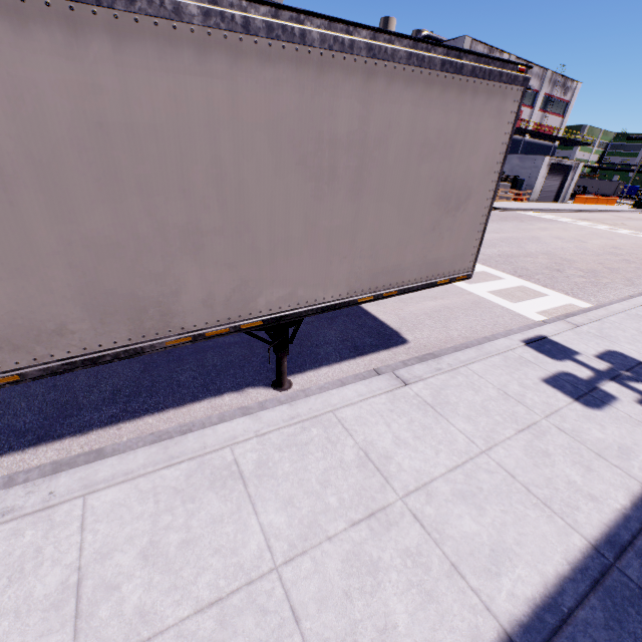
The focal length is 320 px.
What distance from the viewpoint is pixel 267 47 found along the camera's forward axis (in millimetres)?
2605

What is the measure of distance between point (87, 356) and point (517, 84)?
5.79m

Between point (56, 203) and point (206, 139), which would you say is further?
point (206, 139)

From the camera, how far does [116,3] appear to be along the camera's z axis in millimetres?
2090

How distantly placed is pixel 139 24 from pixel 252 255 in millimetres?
1837

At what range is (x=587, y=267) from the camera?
1302 centimetres

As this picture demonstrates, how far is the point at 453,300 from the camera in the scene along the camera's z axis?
27.5 ft

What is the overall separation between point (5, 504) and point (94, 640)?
1.42 metres

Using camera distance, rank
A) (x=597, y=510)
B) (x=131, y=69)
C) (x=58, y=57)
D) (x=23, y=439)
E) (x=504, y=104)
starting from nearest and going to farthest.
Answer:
(x=58, y=57)
(x=131, y=69)
(x=597, y=510)
(x=23, y=439)
(x=504, y=104)

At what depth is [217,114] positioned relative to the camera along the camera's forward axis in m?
2.64

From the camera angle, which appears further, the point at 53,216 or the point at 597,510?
the point at 597,510

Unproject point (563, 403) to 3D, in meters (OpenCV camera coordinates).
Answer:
(3.42, 1.17, 4.53)

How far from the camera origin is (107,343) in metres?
3.01

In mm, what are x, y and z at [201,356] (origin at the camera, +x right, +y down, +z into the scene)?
(-1924, 572, 5152)

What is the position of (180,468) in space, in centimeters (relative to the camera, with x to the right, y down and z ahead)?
(-135, 142, 307)

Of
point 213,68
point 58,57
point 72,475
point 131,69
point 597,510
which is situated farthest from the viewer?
point 597,510

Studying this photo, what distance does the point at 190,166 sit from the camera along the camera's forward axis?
2.71 meters

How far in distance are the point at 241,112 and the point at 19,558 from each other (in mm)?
3814

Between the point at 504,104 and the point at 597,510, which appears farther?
the point at 504,104

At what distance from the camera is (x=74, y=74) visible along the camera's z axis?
2.15m

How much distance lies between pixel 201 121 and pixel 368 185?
1.84m

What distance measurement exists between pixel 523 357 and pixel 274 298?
4.54 metres

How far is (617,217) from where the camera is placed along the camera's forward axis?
3459 centimetres
